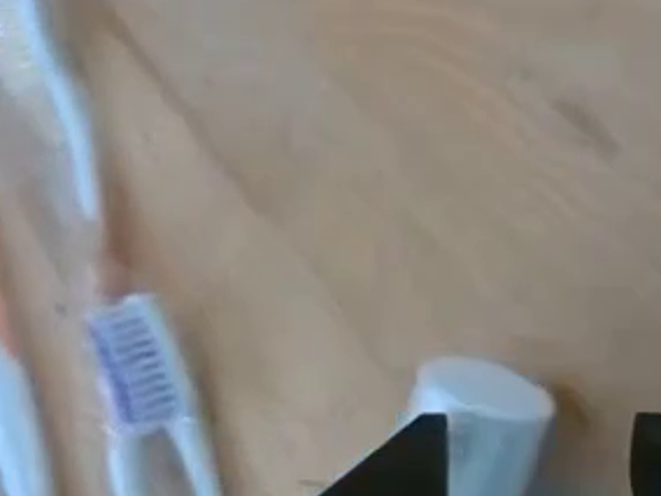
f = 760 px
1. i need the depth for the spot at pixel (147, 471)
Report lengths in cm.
20 cm
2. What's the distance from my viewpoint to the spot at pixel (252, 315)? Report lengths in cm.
17 cm
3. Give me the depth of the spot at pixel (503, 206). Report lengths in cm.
13 cm
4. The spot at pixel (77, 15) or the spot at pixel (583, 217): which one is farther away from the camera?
the spot at pixel (77, 15)
